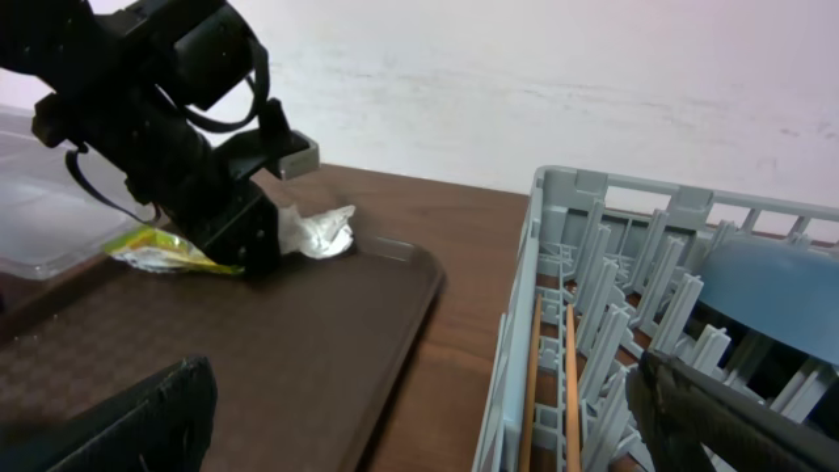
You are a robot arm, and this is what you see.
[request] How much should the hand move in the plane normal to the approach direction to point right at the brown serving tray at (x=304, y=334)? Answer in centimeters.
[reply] It's 9.0 centimeters left and 14.3 centimeters down in the gripper's frame.
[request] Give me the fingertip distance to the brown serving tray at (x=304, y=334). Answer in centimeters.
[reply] My estimate: 26.4 centimeters.
